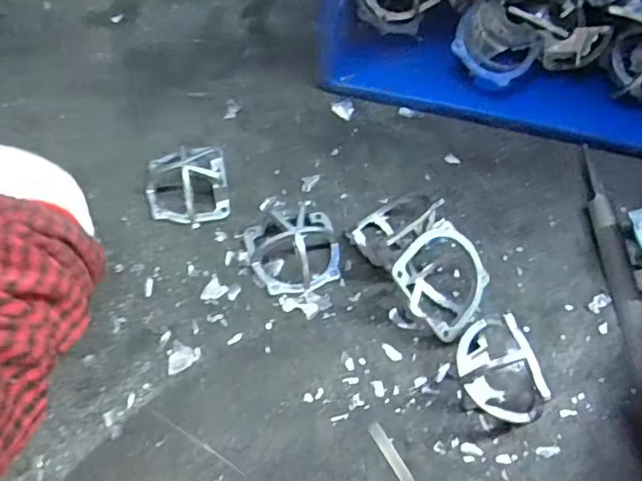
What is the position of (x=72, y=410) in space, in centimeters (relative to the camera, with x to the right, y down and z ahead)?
(-19.9, 13.6, 42.8)

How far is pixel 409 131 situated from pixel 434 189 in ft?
0.243

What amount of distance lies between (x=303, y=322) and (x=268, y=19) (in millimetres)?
368

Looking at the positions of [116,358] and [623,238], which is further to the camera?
[623,238]

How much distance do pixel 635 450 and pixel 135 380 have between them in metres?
0.404

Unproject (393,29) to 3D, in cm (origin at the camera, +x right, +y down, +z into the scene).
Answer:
(7.7, -22.6, 59.0)

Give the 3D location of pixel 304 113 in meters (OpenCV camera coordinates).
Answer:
(-0.018, -0.135, 0.582)

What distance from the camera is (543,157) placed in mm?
583

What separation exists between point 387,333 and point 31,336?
29.2 cm

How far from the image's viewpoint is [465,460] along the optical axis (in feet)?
1.429

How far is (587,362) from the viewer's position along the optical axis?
1.578 feet

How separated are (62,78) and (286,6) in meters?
0.268

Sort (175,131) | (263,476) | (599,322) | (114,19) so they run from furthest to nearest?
1. (114,19)
2. (175,131)
3. (599,322)
4. (263,476)

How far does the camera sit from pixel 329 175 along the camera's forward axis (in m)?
0.554

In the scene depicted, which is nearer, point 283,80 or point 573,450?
point 573,450

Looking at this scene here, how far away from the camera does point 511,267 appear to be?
522 millimetres

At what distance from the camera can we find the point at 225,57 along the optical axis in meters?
0.608

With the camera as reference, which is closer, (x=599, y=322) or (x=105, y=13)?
(x=599, y=322)

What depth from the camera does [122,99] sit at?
57.4cm

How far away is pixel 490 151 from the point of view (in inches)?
23.10

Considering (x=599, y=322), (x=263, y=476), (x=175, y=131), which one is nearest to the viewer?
(x=263, y=476)

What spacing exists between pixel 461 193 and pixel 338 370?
22.5cm

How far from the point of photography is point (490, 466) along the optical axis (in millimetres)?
436
